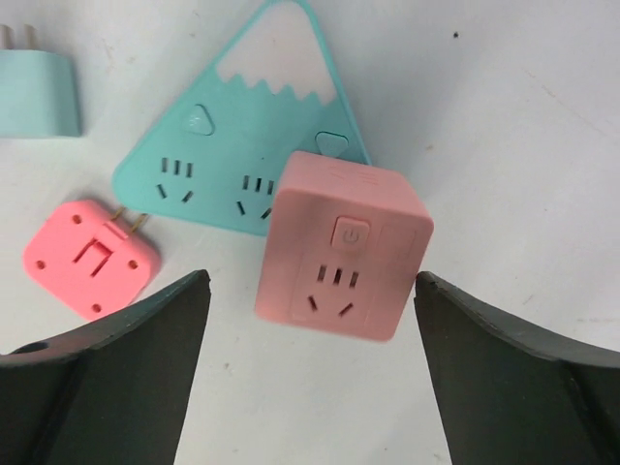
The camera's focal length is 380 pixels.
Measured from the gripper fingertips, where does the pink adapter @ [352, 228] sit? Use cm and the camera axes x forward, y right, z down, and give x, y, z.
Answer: (-1.4, 1.5, -1.9)
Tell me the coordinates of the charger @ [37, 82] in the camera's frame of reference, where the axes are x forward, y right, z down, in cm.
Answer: (18.9, -14.0, -7.7)
